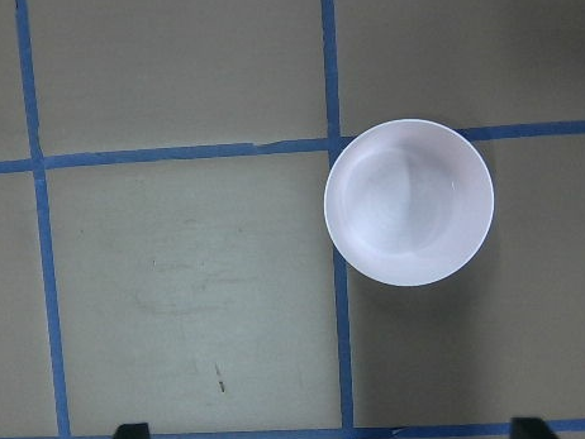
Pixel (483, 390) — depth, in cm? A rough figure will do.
Depth: 48 centimetres.
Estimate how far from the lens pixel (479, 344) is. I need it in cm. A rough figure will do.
I'd say 47 centimetres.
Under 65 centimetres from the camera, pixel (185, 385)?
Yes.
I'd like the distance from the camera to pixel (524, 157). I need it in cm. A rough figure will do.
Around 45 centimetres.
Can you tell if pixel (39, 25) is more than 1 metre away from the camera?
No.
